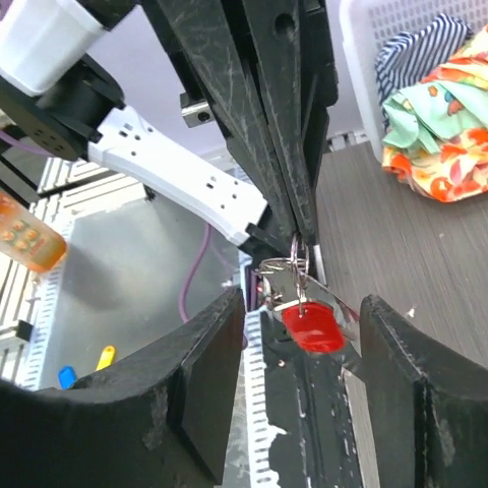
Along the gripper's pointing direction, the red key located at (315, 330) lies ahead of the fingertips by 0.5 inches.
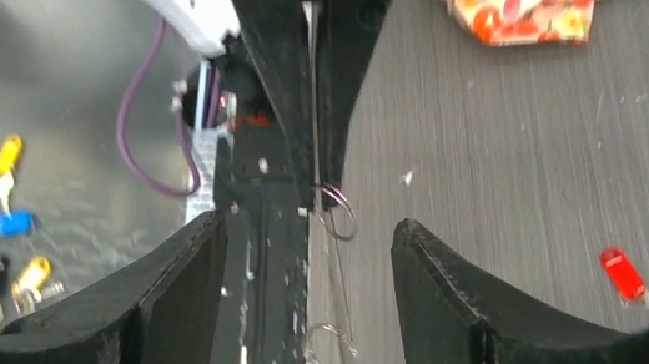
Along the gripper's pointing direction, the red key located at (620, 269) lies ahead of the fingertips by 5.9 inches.
